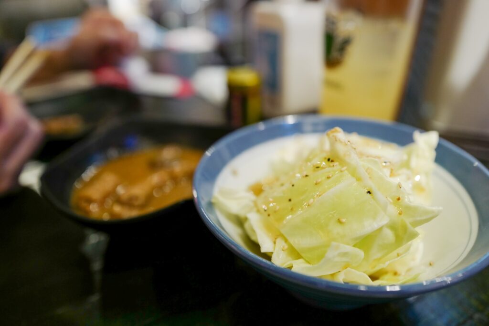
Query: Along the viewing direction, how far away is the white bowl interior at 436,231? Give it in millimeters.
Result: Approximately 232 mm.
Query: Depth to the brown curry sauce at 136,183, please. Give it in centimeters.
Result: Approximately 34.5 cm.
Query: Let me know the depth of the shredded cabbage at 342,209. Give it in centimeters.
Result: Approximately 21.3 cm.
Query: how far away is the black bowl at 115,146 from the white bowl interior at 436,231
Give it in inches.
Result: Approximately 10.2 in.
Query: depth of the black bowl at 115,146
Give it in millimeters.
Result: Approximately 379 mm.
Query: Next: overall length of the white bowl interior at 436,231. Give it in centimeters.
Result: Approximately 13.6 cm.
